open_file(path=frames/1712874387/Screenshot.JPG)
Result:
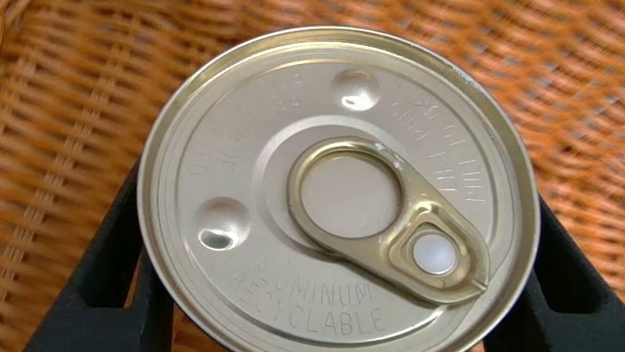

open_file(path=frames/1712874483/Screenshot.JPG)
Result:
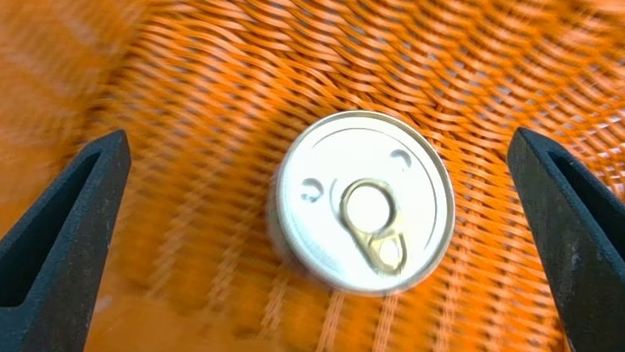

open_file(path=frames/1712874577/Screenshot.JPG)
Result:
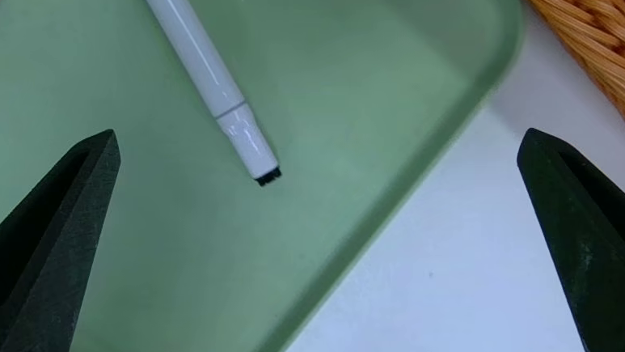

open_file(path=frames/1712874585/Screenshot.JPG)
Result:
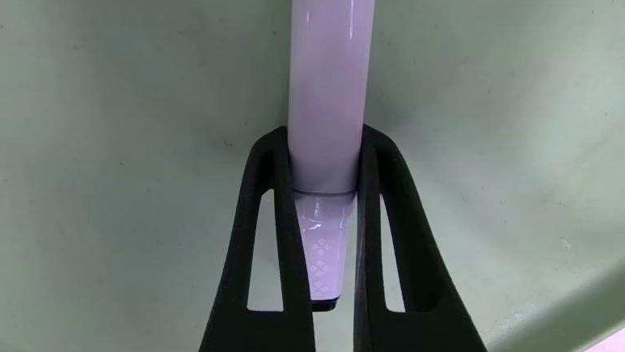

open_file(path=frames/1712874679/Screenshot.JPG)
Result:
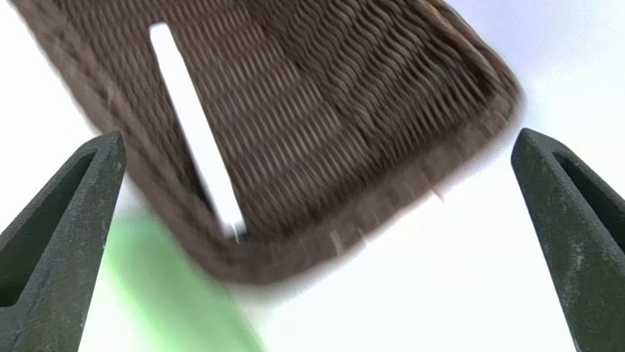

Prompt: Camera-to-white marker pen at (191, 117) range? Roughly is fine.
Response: 324 mm.

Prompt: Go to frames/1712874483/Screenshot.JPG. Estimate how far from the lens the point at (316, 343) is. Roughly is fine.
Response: The point at (316, 343) sits about 212 mm away.

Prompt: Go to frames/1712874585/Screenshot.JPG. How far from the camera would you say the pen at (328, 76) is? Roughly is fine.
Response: Somewhere near 101 mm.

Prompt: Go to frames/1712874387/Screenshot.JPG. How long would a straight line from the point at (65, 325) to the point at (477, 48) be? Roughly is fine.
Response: It's about 139 mm.

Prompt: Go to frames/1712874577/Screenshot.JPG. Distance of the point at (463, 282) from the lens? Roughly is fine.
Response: Depth: 273 mm.

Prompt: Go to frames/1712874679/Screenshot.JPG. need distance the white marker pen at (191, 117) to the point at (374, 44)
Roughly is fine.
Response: Just about 123 mm.

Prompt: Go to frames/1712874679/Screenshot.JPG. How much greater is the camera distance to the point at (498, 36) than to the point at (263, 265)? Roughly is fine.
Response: That's about 96 mm.

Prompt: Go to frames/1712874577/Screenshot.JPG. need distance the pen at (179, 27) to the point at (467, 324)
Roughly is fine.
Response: It's about 203 mm.

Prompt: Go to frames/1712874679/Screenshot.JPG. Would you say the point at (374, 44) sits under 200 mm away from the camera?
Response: no

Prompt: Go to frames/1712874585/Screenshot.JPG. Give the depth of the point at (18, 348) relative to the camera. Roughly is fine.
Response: 139 mm, roughly.

